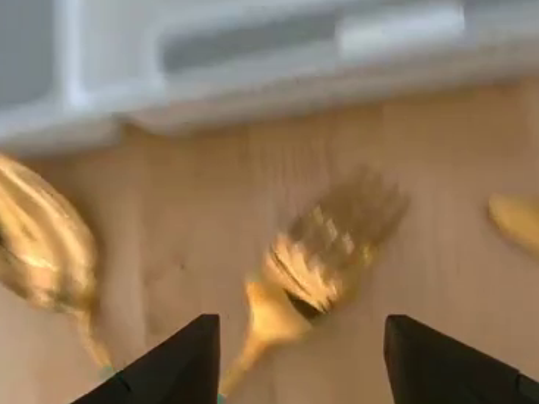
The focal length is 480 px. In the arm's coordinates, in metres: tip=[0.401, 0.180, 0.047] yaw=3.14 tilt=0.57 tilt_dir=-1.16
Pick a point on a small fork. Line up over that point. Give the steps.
Small fork: at (312, 265)
Spot straight below the gripper: (338, 333)
Gap right in the picture ≈ -0.006 m
Gap up in the picture ≈ 0.021 m
Picture right, in the arm's axes = (cos(yaw), sin(yaw)) = (cos(3.14), sin(3.14)) = (-1.000, 0.002)
Picture up, in the arm's axes = (-sin(yaw), cos(yaw)) = (-0.002, -1.000)
Move = gap right · picture right + gap up · picture up = -0.006 · (-1.000, 0.002) + 0.021 · (-0.002, -1.000) = (0.006, -0.021) m
New position = tip + move = (0.401, 0.180) + (0.006, -0.021) = (0.407, 0.159) m
Length of the move = √(0.006² + (-0.021)²) = 0.022 m
Lined up before moving (within 0.02 m)? 0.022 ≥ 0.02, so no
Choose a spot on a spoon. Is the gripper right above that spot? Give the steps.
Spoon: at (25, 246)
Spot straight below the gripper: (338, 333)
Gap right in the picture ≈ -0.108 m
Gap up in the picture ≈ 0.031 m
Picture right, in the arm's axes = (cos(yaw), sin(yaw)) = (cos(3.14), sin(3.14)) = (-1.000, 0.002)
Picture up, in the arm's axes = (-sin(yaw), cos(yaw)) = (-0.002, -1.000)
Move = gap right · picture right + gap up · picture up = -0.108 · (-1.000, 0.002) + 0.031 · (-0.002, -1.000) = (0.108, -0.031) m
New position = tip + move = (0.401, 0.180) + (0.108, -0.031) = (0.509, 0.149) m
Length of the move = √(0.108² + (-0.031)²) = 0.112 m
Lined up (within 0.02 m)? 0.112 ≥ 0.02, so no
